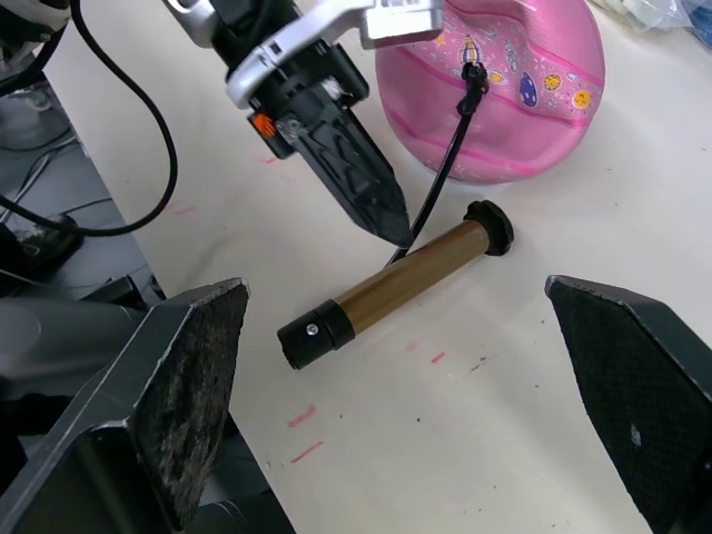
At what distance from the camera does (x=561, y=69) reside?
0.294m

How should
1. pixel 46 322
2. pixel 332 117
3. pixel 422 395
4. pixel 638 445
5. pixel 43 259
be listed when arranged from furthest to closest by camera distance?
pixel 43 259 > pixel 46 322 > pixel 422 395 > pixel 332 117 > pixel 638 445

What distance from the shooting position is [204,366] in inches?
3.00

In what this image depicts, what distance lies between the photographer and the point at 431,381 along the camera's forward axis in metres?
0.296

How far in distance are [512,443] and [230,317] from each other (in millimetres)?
244

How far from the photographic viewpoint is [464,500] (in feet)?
0.850

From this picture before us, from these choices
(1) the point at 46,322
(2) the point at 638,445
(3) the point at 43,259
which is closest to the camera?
(2) the point at 638,445

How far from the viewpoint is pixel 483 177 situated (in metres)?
0.346

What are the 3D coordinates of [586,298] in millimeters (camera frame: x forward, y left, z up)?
(88, -47, -7)

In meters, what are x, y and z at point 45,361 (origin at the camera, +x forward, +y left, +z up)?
(0.386, 0.281, -0.087)

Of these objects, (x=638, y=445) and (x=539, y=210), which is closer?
(x=638, y=445)

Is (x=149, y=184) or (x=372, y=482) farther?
(x=149, y=184)

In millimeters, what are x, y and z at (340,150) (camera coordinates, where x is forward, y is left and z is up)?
(211, 8, 55)

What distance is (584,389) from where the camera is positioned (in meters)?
0.090

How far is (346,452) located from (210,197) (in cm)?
23.4

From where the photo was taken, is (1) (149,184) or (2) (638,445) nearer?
(2) (638,445)

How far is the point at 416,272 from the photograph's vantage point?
1.014 feet

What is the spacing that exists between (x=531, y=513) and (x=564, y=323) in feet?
0.701

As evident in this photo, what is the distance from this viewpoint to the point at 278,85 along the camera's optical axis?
0.667ft

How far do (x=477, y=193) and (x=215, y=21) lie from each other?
0.824 ft

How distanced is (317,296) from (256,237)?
7.3cm

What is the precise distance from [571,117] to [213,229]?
0.282 m

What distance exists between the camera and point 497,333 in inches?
12.31
